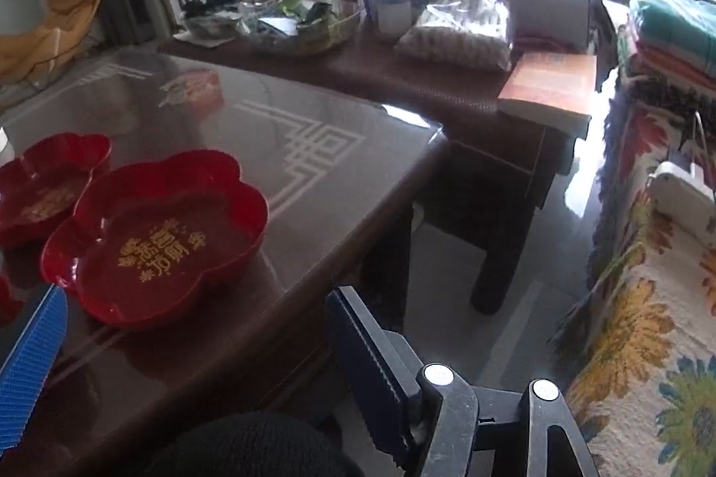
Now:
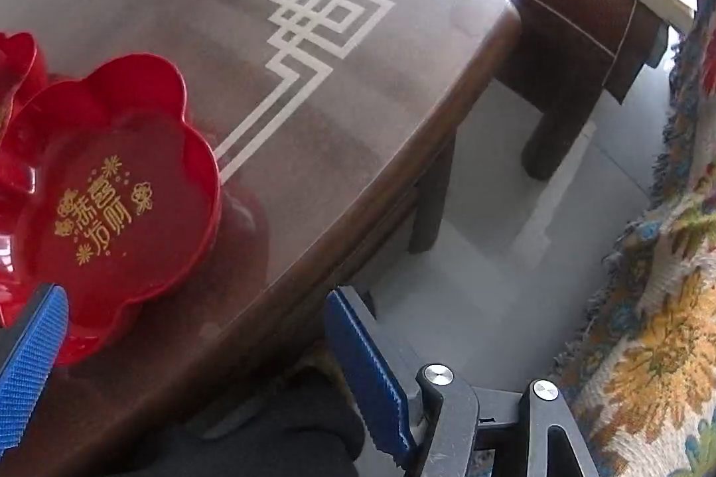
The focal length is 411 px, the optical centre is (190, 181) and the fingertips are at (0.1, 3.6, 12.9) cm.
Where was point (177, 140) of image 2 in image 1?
[225, 208]
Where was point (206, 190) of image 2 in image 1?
[253, 228]
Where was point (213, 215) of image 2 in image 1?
[257, 242]
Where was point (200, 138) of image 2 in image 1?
[258, 191]
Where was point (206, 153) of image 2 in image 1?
[260, 202]
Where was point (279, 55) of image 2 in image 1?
[292, 166]
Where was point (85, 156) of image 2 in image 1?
[147, 218]
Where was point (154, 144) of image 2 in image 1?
[205, 211]
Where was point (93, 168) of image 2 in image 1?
[154, 225]
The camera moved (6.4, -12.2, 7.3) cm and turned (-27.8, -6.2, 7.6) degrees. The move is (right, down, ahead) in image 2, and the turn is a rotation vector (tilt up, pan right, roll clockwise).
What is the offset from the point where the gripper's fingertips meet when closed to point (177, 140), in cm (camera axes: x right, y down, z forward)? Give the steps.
Match in image 1: (225, 208)
Lens distortion: small
Without the rotation = (225, 208) rotated by (27.8, 6.2, -7.6) degrees = (266, -12)
Shift in y = -12 - 140 = -152 px
Pixels from centre = -12 - 181 = -193 px
Depth = (focal length * move down - pixels from centre * move ahead) / shift = (411 * (-12.2) - (-193) * 7.3) / (-152) = (-5014.2 - (-1408.9)) / (-152) = -3605.3 / (-152) = 23.7 cm
Right of the camera = (x - centre x) * depth / focal length = (177 - 190) * 23.7 / 411 = -0.7 cm
Down from the camera = (y - centre y) * depth / focal length = (140 - 181) * 23.7 / 411 = -2.4 cm
From the fingertips = (right, down, depth) - fingertips = (-0.7, -2.4, 23.7) - (0.1, 3.6, 12.9) = (-0.8, -6.0, 10.8) cm
Is that point where the fingertips would close? no
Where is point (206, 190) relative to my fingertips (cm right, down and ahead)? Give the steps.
Match in image 1: (253, 228)
Lens distortion: small
Without the rotation = (253, 228) rotated by (27.8, 6.2, -7.6) degrees = (299, 7)
Shift in y = 7 - 190 = -183 px
Pixels from centre = 7 - 181 = -174 px
Depth = (focal length * move down - pixels from centre * move ahead) / shift = (411 * (-12.2) - (-174) * 7.3) / (-183) = (-5014.2 - (-1270.2)) / (-183) = -3744 / (-183) = 20.5 cm
Right of the camera = (x - centre x) * depth / focal length = (206 - 190) * 20.5 / 411 = 0.8 cm
Down from the camera = (y - centre y) * depth / focal length = (190 - 181) * 20.5 / 411 = 0.4 cm
From the fingertips = (right, down, depth) - fingertips = (0.8, 0.4, 20.5) - (0.1, 3.6, 12.9) = (0.7, -3.2, 7.6) cm
Is that point where the fingertips would close? no
